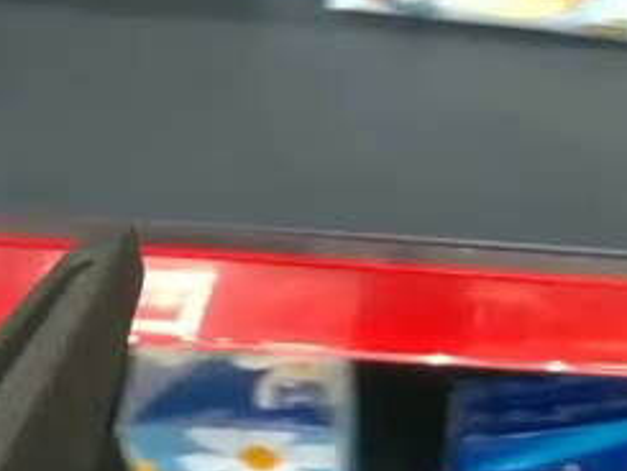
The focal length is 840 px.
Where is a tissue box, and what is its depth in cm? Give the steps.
Location: (234, 423)
Endpoints: (127, 453), (350, 466)
Size in pixels = sqrt((350 - 127)**2 + (466 - 453)**2) = 223 px
Actual size ~ 13.9 cm
Distance from the camera = focal length * actual size / size in pixels = 840 * 13.9 / 223 = 52.4 cm
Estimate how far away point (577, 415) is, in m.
0.572
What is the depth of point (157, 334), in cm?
31.3
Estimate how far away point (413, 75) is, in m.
0.381
